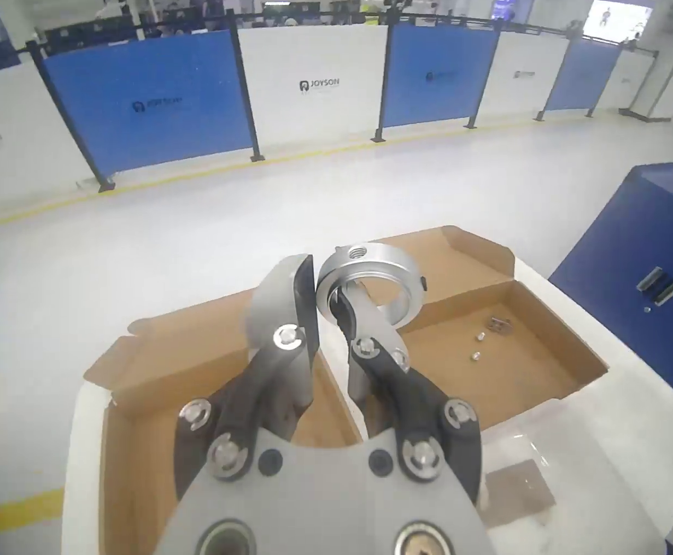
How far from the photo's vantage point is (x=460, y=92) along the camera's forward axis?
124.53 inches

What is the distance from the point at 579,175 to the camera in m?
2.69

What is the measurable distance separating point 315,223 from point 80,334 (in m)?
1.62

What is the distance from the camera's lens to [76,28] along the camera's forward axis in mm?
1749

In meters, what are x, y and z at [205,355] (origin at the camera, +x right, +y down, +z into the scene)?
(-0.216, 0.128, 0.418)

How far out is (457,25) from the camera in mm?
2662

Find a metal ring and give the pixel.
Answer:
(384,262)

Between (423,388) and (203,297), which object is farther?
(203,297)

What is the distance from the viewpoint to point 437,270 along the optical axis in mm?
588

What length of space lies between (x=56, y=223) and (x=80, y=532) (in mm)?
2841

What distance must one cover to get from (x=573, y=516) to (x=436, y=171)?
2889 millimetres

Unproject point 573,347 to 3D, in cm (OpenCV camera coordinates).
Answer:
(41.6, 12.3, 44.6)

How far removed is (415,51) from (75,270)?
366.1cm

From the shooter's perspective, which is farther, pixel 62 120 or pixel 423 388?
pixel 62 120

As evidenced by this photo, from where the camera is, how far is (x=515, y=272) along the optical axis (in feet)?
2.09

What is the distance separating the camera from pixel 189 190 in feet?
7.99

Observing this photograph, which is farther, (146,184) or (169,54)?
(146,184)

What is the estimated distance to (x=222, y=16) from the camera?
2.06 metres
